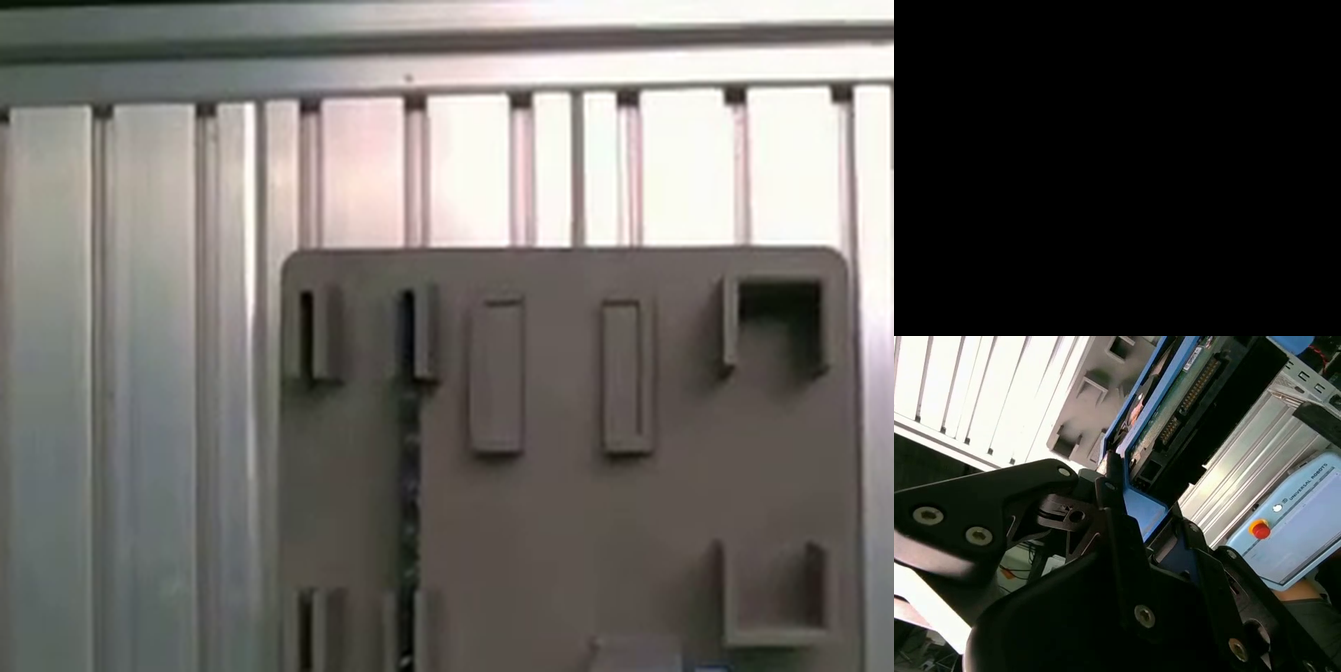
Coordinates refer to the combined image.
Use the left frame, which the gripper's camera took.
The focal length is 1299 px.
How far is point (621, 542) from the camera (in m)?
0.47
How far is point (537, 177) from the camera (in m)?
0.48
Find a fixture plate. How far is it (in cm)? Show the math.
Pixel: (562, 546)
Edge pixels: (276, 560), (860, 554)
Span in pixels = √((860 − 276)² + (560 − 554)²) = 584 px
Real span ≈ 21.2 cm
Depth = focal length × real span / span in pixels = 1299 × 21.2 / 584 = 47.2 cm
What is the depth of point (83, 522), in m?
0.48
